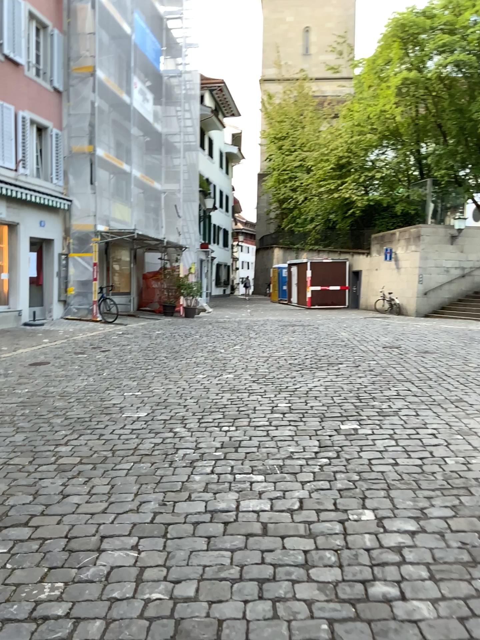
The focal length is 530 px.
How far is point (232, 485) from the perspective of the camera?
3.19 meters

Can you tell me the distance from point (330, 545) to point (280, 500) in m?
0.53

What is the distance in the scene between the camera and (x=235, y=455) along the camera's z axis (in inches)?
146

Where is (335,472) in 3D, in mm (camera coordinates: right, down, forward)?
(593, 974, 3352)

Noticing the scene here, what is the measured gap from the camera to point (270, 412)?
4.82 metres

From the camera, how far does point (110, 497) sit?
306 cm

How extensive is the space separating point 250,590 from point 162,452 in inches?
68.9

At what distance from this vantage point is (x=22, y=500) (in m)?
3.08

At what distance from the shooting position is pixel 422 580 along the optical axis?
7.17 feet

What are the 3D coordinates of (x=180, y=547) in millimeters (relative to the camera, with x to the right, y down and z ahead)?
(-286, 1075, 2490)

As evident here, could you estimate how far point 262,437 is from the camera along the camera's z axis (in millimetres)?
4105

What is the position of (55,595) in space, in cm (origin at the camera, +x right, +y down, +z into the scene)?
(-76, 113, 217)

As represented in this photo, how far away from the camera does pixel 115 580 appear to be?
7.38 ft

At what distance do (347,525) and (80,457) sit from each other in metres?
1.99

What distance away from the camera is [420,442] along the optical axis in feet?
12.7
